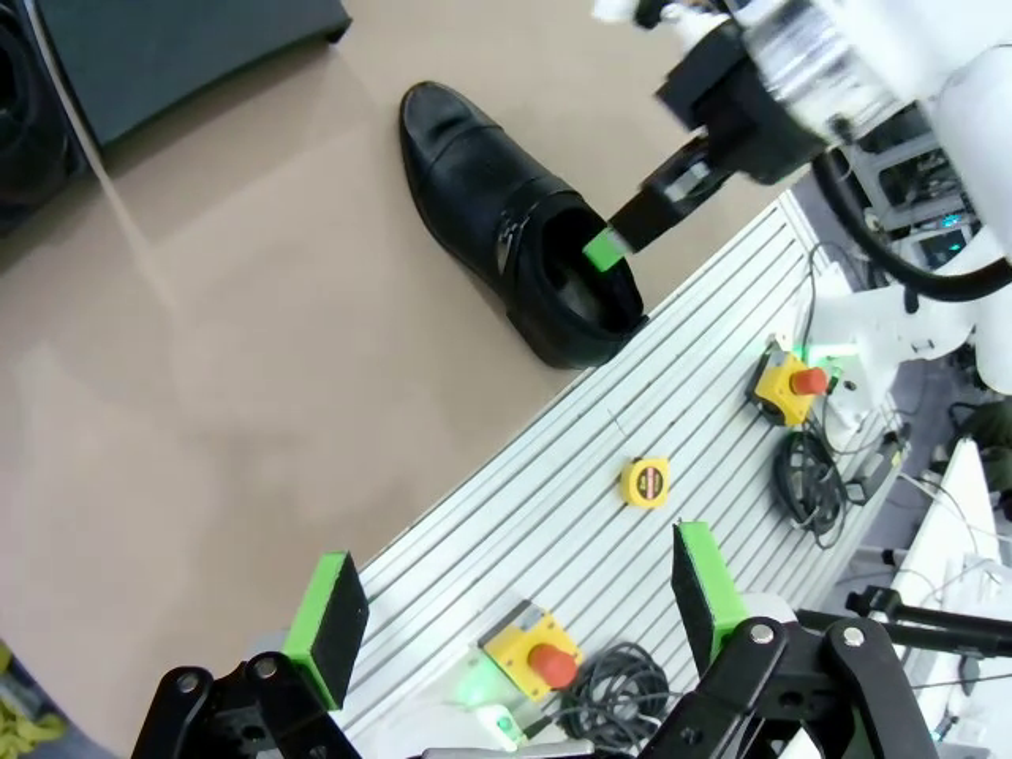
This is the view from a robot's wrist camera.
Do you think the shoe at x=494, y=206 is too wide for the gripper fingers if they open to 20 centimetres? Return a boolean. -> False
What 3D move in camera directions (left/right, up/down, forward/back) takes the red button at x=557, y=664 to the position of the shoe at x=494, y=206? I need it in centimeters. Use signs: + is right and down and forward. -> [-5.7, -40.0, -10.1]
